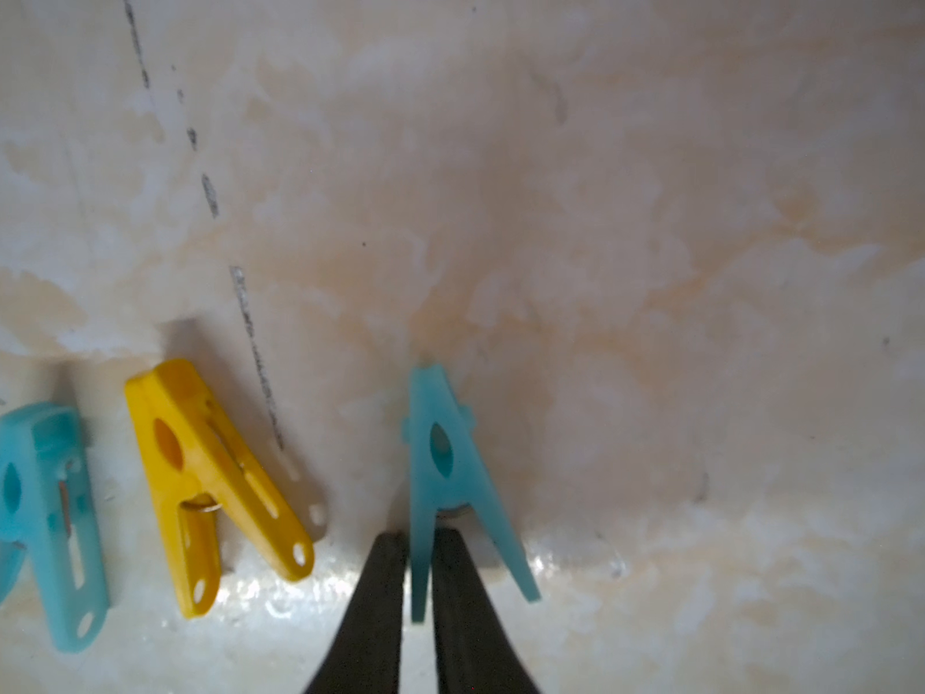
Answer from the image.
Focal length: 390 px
For a narrow frame that holds only half the photo, left or right, which half should go in so the teal clothespin at <33, 502> is included? Answer: Left
Would it be a mistake to describe the yellow clothespin at <203, 468> as being to the left of the teal clothespin at <33, 502> in this photo? Answer: Yes
